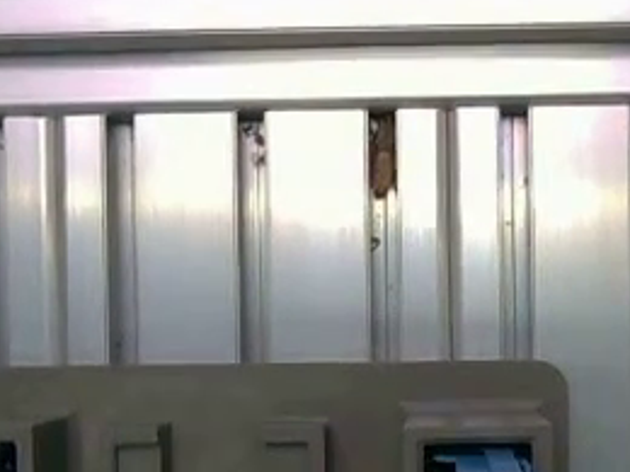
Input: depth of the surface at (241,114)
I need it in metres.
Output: 0.31 m
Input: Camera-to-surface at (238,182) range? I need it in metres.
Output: 0.30 m
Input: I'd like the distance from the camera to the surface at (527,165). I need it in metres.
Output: 0.29 m
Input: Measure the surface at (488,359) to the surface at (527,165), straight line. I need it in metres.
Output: 0.06 m
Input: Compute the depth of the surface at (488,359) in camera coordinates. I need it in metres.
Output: 0.29 m
